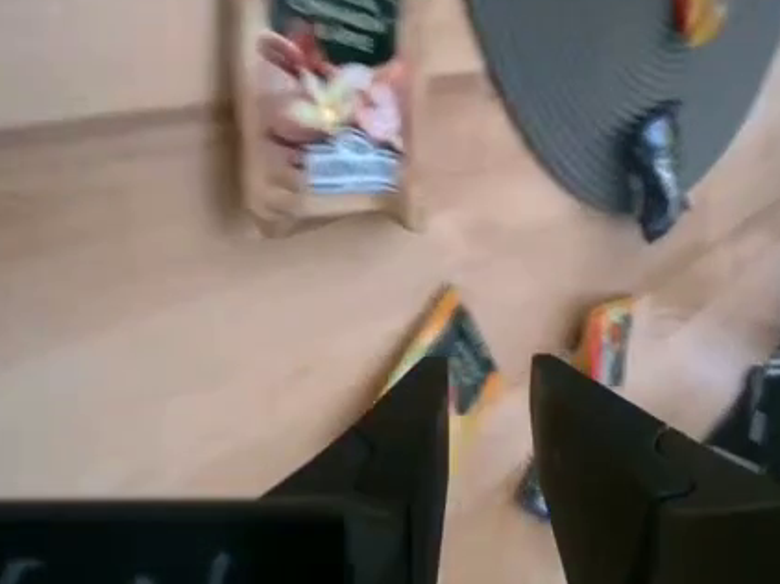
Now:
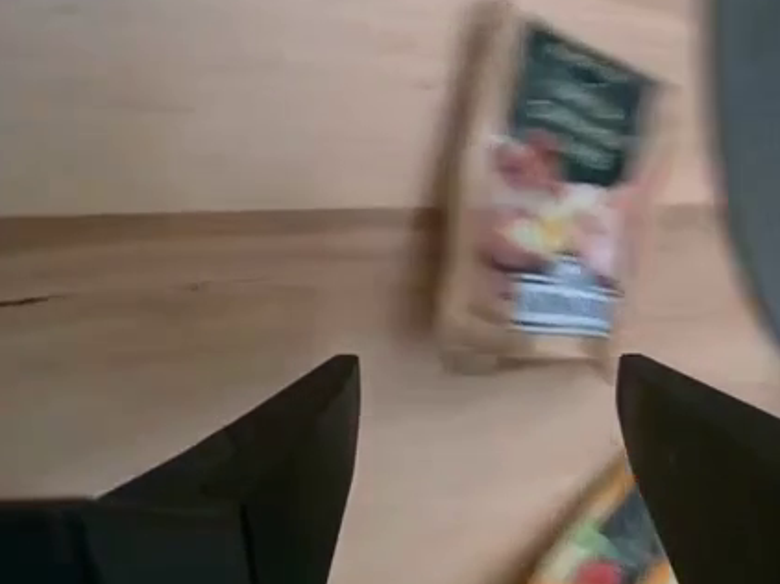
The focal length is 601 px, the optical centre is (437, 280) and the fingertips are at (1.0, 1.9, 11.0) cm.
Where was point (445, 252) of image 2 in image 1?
[240, 137]
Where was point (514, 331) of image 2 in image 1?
[314, 195]
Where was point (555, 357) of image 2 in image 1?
[356, 212]
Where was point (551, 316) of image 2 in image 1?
[344, 179]
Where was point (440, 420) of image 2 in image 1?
[267, 279]
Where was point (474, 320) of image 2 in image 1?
[275, 190]
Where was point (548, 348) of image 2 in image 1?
[348, 205]
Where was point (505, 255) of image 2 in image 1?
[290, 133]
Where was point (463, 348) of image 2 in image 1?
[271, 215]
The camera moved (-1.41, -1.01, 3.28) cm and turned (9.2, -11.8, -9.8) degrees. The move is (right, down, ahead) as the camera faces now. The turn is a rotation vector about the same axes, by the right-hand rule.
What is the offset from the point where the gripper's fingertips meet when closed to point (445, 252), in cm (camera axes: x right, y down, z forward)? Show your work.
Match in image 1: (240, 137)
Lens distortion: small
Without the rotation = (240, 137) rotated by (-9.2, 11.8, 9.8) degrees = (390, 221)
Parallax in x = 390 − 445 = -55 px
Pixels from centre = 390 − 437 = -47 px
Depth = (focal length × move right − pixels from centre × move ahead) / parallax = (601 × (-1.41) − (-47) × 3.28) / (-55) = (-847.41 − (-154.16)) / (-55) = -693.25 / (-55) = 12.6 cm
Right of the camera = (x − centre x) × depth / focal length = (445 − 437) × 12.6 / 601 = 0.2 cm
Down from the camera = (y − centre y) × depth / focal length = (252 − 280) × 12.6 / 601 = -0.6 cm
Offset = (right, down, depth) − fingertips = (0.2, -0.6, 12.6) − (1.0, 1.9, 11.0) = (-0.8, -2.5, 1.6) cm
Between the fingers? no
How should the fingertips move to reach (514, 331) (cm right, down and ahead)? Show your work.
Match in image 1: (314, 195)
Lens distortion: small
Without the rotation = (314, 195) rotated by (-9.2, 11.8, 9.8) degrees = (447, 284)
Parallax in x = 447 − 514 = -67 px
Pixels from centre = 447 − 437 = 10 px
Depth = (focal length × move right − pixels from centre × move ahead) / parallax = (601 × (-1.41) − 10 × 3.28) / (-67) = (-847.41 − 32.8) / (-67) = -880.21 / (-67) = 13.1 cm
Right of the camera = (x − centre x) × depth / focal length = (514 − 437) × 13.1 / 601 = 1.7 cm
Down from the camera = (y − centre y) × depth / focal length = (331 − 280) × 13.1 / 601 = 1.1 cm
Offset = (right, down, depth) − fingertips = (1.7, 1.1, 13.1) − (1.0, 1.9, 11.0) = (0.7, -0.8, 2.1) cm
Between the fingers? no
